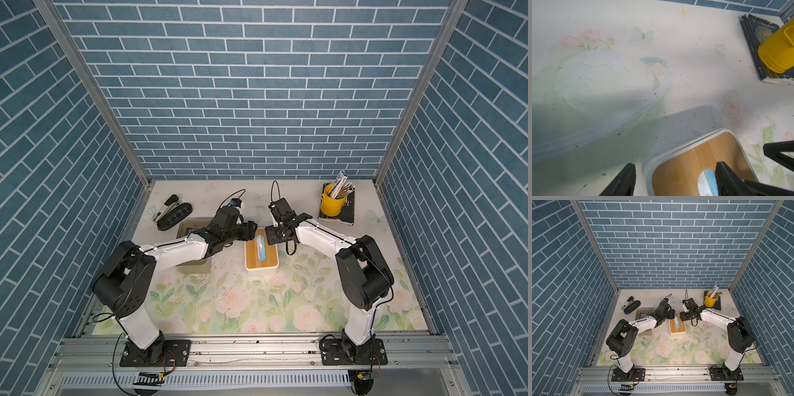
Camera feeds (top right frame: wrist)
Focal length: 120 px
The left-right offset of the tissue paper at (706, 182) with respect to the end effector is 3.2 cm right.
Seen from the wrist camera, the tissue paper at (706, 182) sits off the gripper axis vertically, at 4.6 cm down.
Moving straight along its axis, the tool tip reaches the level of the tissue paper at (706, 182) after 1.4 cm.
